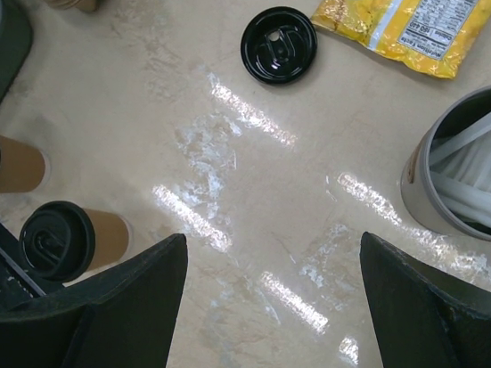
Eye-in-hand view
Starting your eye at the cup in the image and moving it to the yellow packet located at (421, 23), does your gaze move right or left? Answer: right
When shrinking the frame from the right edge only, which survives the crop longest, the cup or the yellow packet located at (421, 23)? Answer: the cup
